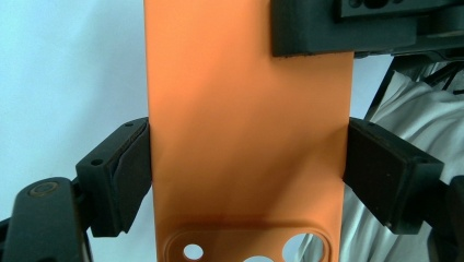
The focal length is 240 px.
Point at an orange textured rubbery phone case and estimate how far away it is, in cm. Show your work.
Location: (250, 108)
Edges: (151, 130), (346, 130)
Span in pixels = 346 − 151 = 195 px
Actual span ≈ 7.1 cm
Distance from the camera = focal length × actual span ÷ span in pixels = 240 × 7.1 ÷ 195 = 8.7 cm
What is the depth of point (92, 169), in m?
0.06
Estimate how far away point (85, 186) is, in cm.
6.5
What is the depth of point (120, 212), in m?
0.07
